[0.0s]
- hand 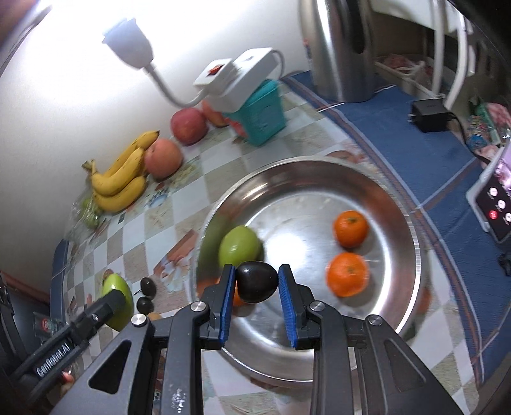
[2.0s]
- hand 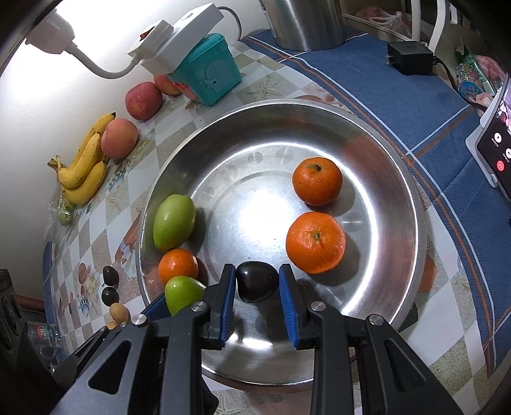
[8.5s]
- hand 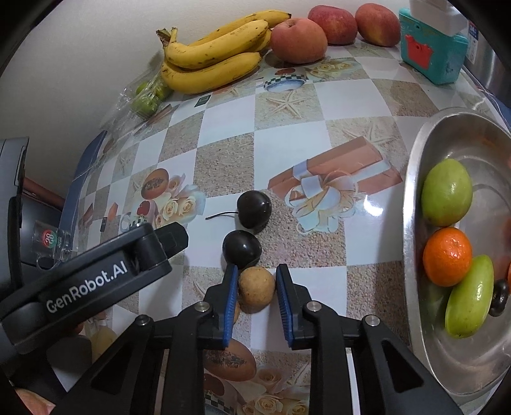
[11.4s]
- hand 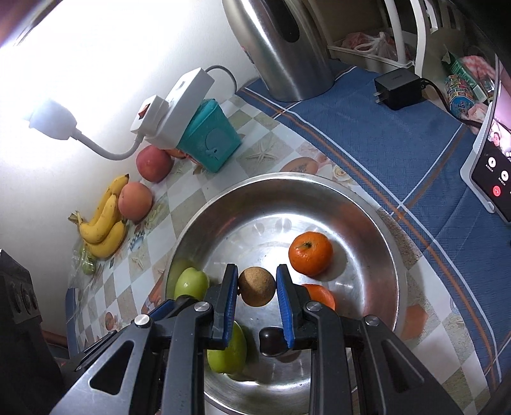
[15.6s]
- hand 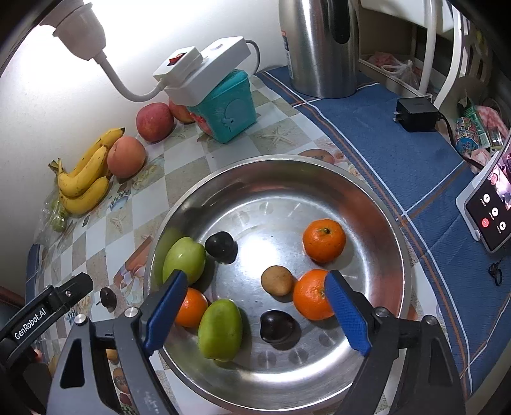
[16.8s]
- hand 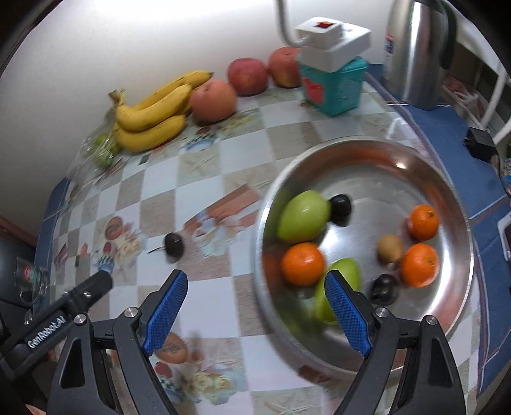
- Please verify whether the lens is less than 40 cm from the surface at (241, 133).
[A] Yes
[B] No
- A
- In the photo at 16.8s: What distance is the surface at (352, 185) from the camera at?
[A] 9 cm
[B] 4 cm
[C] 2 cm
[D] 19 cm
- D
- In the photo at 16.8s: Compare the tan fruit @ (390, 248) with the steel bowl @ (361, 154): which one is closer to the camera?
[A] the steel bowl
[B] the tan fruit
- B
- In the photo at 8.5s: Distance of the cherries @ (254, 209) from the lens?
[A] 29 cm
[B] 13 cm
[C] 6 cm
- B
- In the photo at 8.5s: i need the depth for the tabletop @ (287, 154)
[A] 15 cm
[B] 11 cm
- A
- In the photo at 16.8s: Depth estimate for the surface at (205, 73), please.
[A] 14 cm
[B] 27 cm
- B
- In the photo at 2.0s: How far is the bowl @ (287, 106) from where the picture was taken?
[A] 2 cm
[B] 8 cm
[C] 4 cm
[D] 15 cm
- D
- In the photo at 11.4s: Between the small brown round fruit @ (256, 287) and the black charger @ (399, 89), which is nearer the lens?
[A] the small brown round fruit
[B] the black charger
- A
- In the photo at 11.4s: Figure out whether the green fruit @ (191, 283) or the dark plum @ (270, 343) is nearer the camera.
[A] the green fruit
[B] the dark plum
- B
